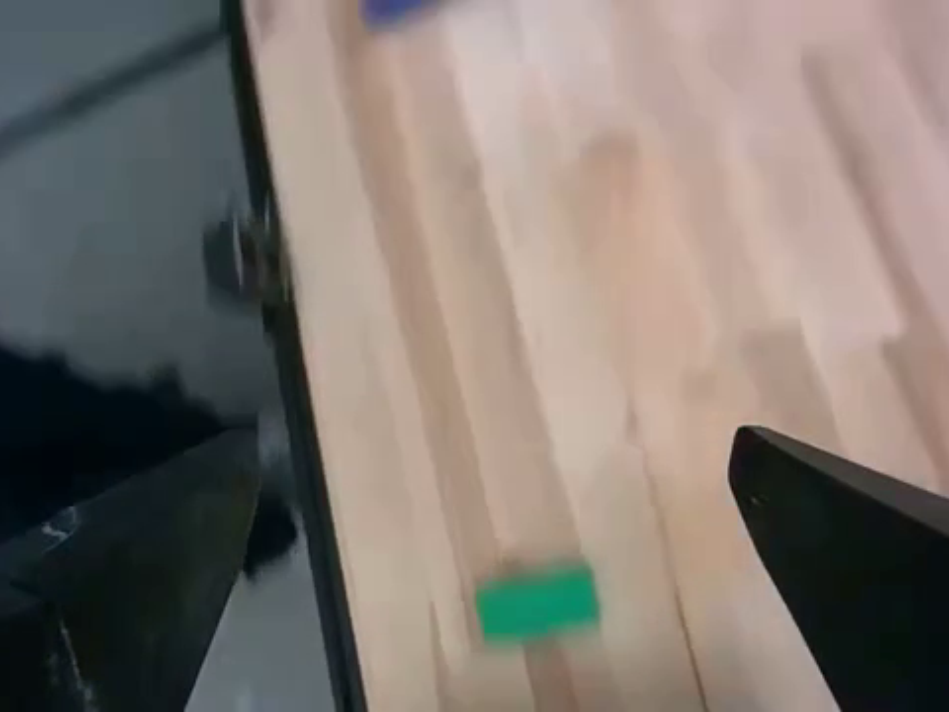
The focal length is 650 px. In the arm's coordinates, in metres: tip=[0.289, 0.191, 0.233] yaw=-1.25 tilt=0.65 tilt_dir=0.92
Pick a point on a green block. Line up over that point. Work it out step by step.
Green block: pixel (534, 604)
Spot straight below the gripper: (657, 461)
Gap right in the image ≈ -0.061 m
Gap up in the image ≈ -0.072 m
Image right, in the arm's axes = (cos(yaw), sin(yaw)) = (cos(-1.25), sin(-1.25)) = (0.315, -0.949)
Image up, in the arm's axes = (-sin(yaw), cos(yaw)) = (0.949, 0.315)
Move = gap right * image right + gap up * image up = -0.061 * (0.315, -0.949) + (-0.072) * (0.949, 0.315) = (-0.088, 0.035) m
Target = tip + move = (0.289, 0.191) + (-0.088, 0.035) = (0.201, 0.226) m
Length of the move = sqrt((-0.088)^2 + 0.035^2) = 0.095 m
Already lined up (within 0.02 m)? 0.095 >= 0.02, so no
